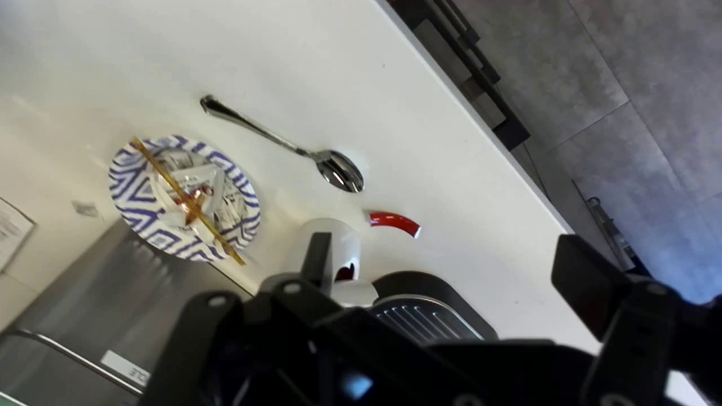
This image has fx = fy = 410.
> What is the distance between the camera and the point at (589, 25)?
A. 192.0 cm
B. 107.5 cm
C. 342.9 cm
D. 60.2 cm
B
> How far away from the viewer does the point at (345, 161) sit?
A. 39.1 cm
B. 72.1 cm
A
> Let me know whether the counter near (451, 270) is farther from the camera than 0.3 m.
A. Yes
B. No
A
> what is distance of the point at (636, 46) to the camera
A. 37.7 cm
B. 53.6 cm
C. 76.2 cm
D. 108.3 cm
D
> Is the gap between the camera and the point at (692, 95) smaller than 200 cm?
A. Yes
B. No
A
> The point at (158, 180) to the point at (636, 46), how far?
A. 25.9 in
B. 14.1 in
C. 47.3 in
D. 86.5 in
C
